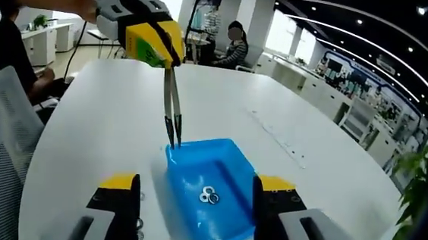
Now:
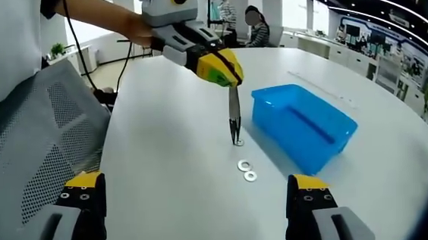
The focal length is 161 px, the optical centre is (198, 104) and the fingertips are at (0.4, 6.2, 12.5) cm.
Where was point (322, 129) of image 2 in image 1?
[243, 197]
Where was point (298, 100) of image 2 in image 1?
[228, 156]
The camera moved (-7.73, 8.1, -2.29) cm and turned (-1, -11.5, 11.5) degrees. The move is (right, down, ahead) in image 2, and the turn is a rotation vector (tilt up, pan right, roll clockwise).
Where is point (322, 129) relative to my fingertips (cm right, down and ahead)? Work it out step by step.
Match in image 1: (243, 197)
Lens distortion: too large to triangulate
Estimated depth ≈ 22.3 cm
Right of the camera ≈ 22.3 cm
Down from the camera ≈ 4.6 cm
From the fingertips = (right, down, depth) - fingertips = (22.3, 4.6, 22.3) - (0.4, 6.2, 12.5) = (21.9, -1.6, 9.8) cm
Is that point where the fingertips would close? no
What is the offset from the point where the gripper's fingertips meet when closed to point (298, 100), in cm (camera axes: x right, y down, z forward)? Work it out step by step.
Match in image 1: (228, 156)
Lens distortion: too large to triangulate
Estimated depth ≈ 28.0 cm
Right of the camera ≈ 20.4 cm
Down from the camera ≈ -0.9 cm
From the fingertips = (right, down, depth) - fingertips = (20.4, -0.9, 28.0) - (0.4, 6.2, 12.5) = (20.0, -7.1, 15.5) cm
Is that point where the fingertips would close? no
